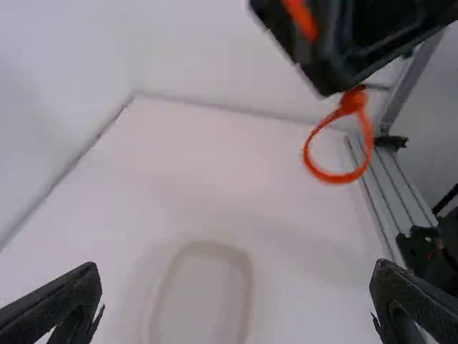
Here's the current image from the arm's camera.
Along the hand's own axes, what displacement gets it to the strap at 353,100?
right by 4.2 cm / up by 5.3 cm / forward by 3.2 cm
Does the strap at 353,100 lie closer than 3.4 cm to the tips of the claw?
nope
